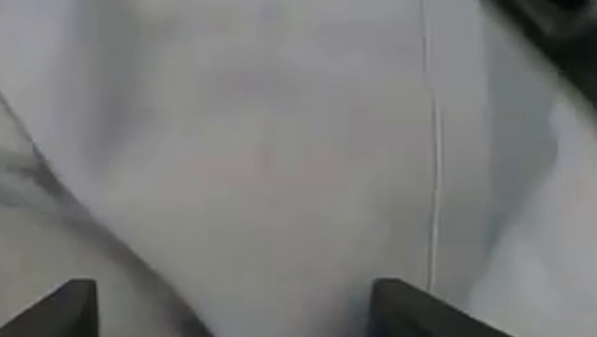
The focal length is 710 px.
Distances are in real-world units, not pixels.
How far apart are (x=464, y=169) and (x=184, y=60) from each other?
0.07m

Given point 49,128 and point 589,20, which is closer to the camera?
point 49,128

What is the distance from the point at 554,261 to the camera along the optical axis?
173 mm

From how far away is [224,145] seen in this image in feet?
0.47

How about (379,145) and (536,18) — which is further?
(536,18)

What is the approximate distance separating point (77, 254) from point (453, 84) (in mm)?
96

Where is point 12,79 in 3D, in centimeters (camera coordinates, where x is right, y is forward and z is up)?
(-5.8, 13.8, 1.8)

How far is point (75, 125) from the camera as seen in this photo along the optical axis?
0.14 metres

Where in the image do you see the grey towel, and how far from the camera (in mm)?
(195,99), 149 mm

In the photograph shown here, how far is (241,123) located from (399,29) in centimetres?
5.0

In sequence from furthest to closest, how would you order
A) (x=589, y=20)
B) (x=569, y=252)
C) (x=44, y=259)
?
(x=589, y=20), (x=569, y=252), (x=44, y=259)

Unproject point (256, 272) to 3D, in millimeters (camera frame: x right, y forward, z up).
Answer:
(-8, 131, -19)

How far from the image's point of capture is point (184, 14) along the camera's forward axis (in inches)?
6.38

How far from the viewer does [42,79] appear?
0.14 metres

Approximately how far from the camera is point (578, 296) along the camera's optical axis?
0.558 ft

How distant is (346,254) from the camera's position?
5.53 inches

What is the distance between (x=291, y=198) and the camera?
143mm
